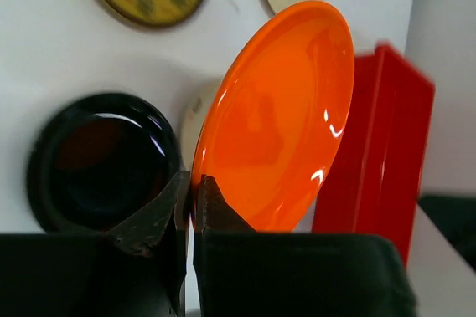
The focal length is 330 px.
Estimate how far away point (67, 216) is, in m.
0.287
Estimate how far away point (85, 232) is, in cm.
29.7
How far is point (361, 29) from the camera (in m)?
0.620
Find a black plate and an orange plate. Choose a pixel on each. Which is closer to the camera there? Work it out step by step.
Black plate: pixel (104, 157), depth ≈ 30.9 cm
Orange plate: pixel (270, 138), depth ≈ 18.6 cm
Compare the depths: 18.6 < 30.9
Closer to the camera: orange plate
